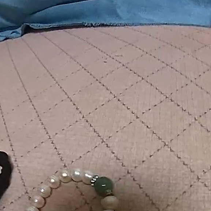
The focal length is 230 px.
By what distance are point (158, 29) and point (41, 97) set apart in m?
0.192

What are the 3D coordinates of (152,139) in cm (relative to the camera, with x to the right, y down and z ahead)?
(3.4, 2.4, 15.7)

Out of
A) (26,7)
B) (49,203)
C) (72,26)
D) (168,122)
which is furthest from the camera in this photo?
(26,7)

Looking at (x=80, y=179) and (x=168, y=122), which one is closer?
(x=80, y=179)

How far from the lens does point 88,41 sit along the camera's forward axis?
0.316 meters

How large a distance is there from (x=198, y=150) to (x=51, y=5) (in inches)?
16.05

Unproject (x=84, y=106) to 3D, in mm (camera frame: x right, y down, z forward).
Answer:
(-19, 1, 201)

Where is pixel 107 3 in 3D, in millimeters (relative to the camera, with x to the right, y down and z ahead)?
(6, -185, 374)

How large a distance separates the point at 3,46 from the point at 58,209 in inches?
15.80

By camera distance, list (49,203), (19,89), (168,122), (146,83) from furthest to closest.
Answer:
1. (19,89)
2. (146,83)
3. (168,122)
4. (49,203)

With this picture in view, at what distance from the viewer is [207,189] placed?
0.119 m

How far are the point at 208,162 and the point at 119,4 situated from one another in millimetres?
318

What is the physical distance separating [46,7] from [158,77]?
0.328 m

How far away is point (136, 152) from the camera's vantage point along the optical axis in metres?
0.152

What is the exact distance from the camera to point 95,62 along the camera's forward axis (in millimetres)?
259

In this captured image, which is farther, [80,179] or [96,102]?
[96,102]

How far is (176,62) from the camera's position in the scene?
0.230 metres

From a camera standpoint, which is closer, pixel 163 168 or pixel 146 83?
pixel 163 168

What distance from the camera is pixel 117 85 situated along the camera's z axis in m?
0.215

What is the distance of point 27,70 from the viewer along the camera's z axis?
29.0 cm

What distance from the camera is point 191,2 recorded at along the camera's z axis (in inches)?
13.39

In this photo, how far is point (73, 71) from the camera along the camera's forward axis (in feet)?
0.833

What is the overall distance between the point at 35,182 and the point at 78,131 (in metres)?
0.053
